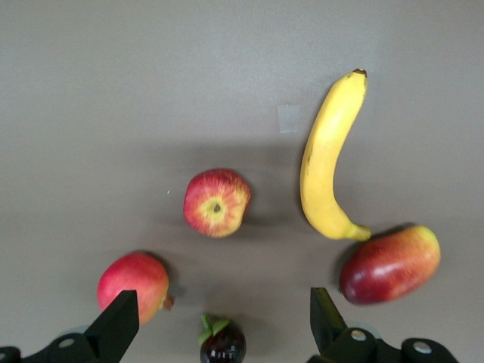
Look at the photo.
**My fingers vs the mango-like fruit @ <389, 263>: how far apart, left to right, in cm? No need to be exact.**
right by 17 cm

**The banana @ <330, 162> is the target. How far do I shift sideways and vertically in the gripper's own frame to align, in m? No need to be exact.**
right by 0.10 m, up by 0.07 m

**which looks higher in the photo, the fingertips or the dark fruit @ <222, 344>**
the fingertips

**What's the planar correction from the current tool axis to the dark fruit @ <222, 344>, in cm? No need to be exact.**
left by 2 cm, down by 15 cm

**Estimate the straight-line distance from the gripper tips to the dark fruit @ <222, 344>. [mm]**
228 mm

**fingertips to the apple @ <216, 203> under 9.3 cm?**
no

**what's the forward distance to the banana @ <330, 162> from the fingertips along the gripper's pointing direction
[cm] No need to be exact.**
15 cm

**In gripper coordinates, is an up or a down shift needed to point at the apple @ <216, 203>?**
up

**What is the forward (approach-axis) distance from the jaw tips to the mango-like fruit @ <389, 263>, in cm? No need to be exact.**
14 cm

